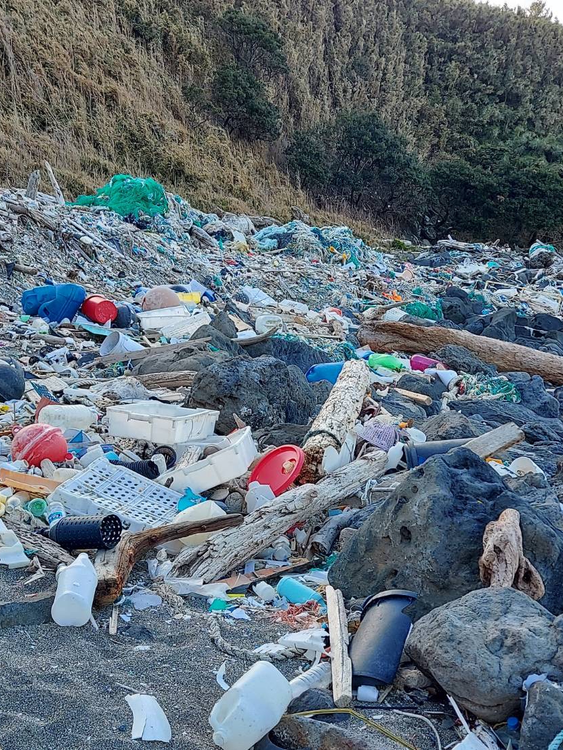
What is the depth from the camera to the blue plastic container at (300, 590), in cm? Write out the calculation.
Opposite edges: (281, 578), (323, 604)
Real size across the line of sight ≈ 18.8 cm
Apparent size = √((323 − 281)² + (604 − 578)²) = 49 px
Focal length ≈ 780 px
Distance = focal length × real size / apparent size = 780 × 18.8 / 49 = 299.3 cm
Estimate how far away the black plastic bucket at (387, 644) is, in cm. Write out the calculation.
Opposite edges: (394, 589), (365, 685)
Real size across the line of sight ≈ 30.9 cm
Apparent size = √((394 − 365)² + (685 − 589)²) = 100 px
Distance = focal length × real size / apparent size = 780 × 30.9 / 100 = 241.0 cm
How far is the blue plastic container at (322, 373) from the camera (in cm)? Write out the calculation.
Opposite edges: (305, 373), (341, 370)
Real size across the line of sight ≈ 28.6 cm
Apparent size = √((341 − 305)² + (373 − 370)²) = 36 px
Distance = focal length × real size / apparent size = 780 × 28.6 / 36 = 619.7 cm
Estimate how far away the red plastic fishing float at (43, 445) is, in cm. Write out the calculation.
Opposite edges: (11, 446), (67, 446)
Real size across the line of sight ≈ 28.3 cm
Apparent size = 67 − 11 = 56 px
Distance = focal length × real size / apparent size = 780 × 28.3 / 56 = 394.2 cm
